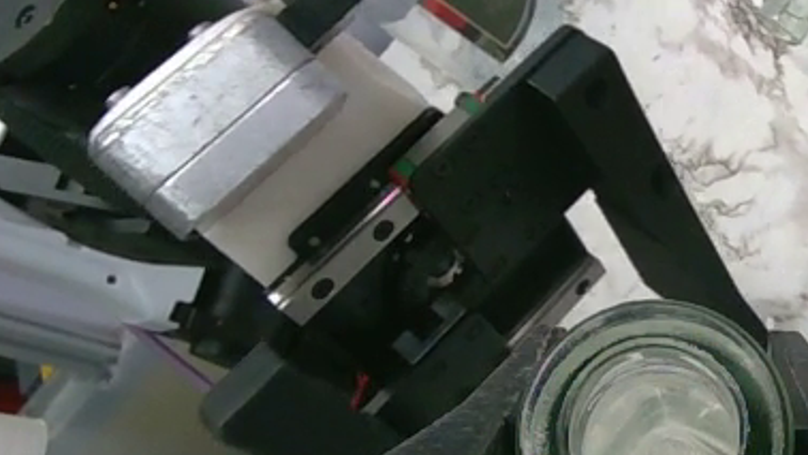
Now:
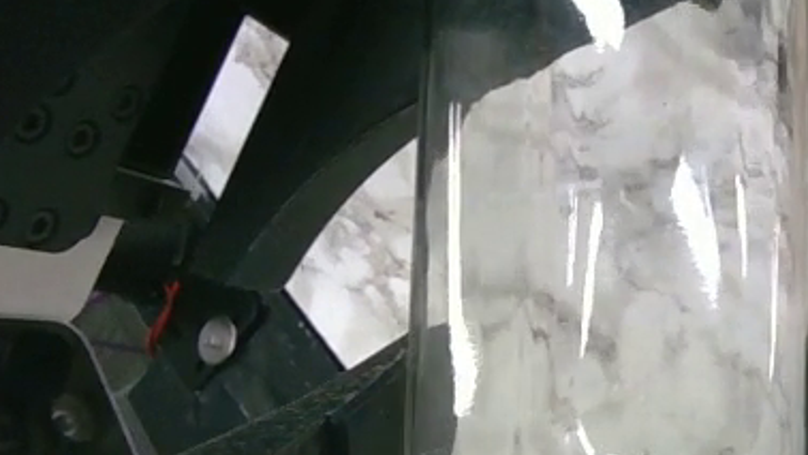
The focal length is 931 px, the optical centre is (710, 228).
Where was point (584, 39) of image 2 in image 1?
moved
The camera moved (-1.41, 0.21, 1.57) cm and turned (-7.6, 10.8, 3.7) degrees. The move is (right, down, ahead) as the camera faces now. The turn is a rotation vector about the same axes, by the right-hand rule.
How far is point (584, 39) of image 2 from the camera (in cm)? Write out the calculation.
Match in image 1: it moved, so can't triangulate
Depth ≈ 12.1 cm
